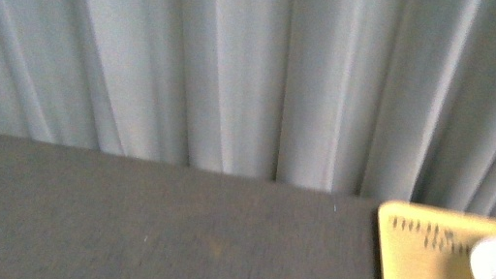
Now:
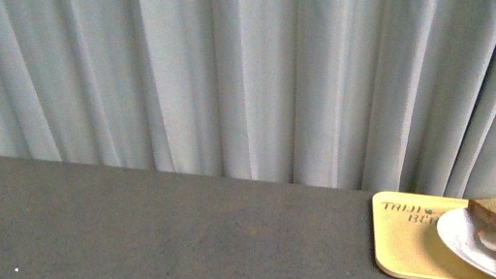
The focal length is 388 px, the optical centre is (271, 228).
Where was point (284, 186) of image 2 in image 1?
[264, 185]
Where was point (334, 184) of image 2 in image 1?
[328, 185]
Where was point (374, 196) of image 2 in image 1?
[380, 207]
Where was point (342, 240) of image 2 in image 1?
[337, 271]
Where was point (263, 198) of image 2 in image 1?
[235, 200]
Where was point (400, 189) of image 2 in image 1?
[412, 198]
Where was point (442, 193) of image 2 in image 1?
[462, 208]
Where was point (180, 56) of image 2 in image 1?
out of view
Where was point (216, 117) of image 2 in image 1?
[180, 89]
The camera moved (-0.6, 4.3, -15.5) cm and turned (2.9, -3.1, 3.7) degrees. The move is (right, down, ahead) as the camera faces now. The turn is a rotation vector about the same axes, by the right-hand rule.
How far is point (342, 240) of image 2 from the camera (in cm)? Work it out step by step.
In image 1: (337, 271)
Lens distortion: small
With the camera's turn undone = (337, 271) rotated by (-2.9, 3.1, -3.7) degrees = (363, 286)
Disparity in y = 286 - 240 = 46 px
Pixels from centre = 286 - 228 = 58 px
Depth = (focal length * move down - pixels from centre * move ahead) / disparity = (388 * 4.3 - 58 * (-15.5)) / 46 = (1668.4 - (-899)) / 46 = 2567.4 / 46 = 55.8 cm
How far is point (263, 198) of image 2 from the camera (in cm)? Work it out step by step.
In image 1: (235, 200)
Lens distortion: small
With the camera's turn undone = (235, 200) rotated by (-2.9, 3.1, -3.7) degrees = (255, 221)
Disparity in y = 221 - 198 = 23 px
Pixels from centre = 221 - 228 = -7 px
Depth = (focal length * move down - pixels from centre * move ahead) / disparity = (388 * 4.3 - (-7) * (-15.5)) / 23 = (1668.4 - 108.5) / 23 = 1559.9 / 23 = 67.8 cm
